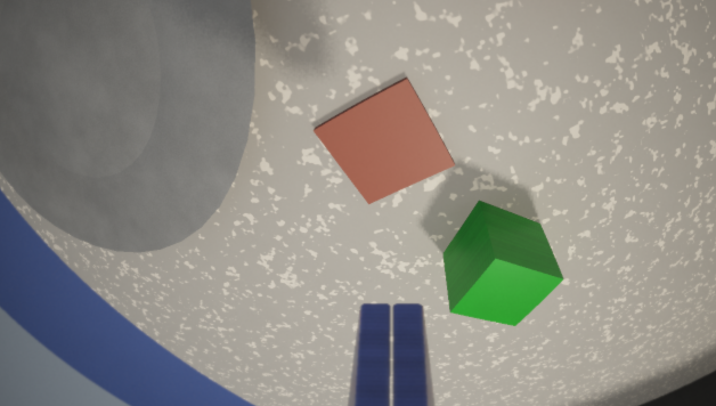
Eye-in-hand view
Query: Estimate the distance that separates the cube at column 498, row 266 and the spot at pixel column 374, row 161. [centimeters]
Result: 7.8 centimeters
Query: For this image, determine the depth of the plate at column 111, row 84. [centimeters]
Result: 15.4 centimeters
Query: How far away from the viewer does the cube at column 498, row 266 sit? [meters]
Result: 0.152 meters
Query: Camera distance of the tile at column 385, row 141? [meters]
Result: 0.165 meters
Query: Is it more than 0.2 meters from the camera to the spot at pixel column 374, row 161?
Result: no
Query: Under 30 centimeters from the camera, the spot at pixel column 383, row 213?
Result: yes
